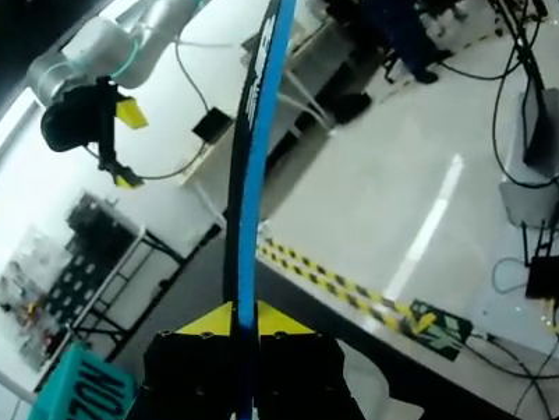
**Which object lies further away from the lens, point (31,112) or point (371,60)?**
point (371,60)

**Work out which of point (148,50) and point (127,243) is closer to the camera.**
point (148,50)

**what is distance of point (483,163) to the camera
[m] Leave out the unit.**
1.16

